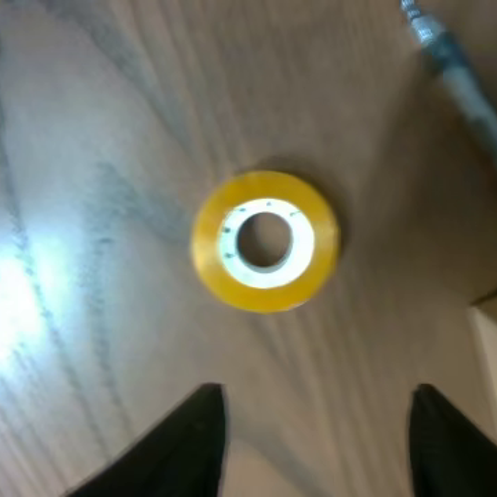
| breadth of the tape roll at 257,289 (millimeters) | 56 |
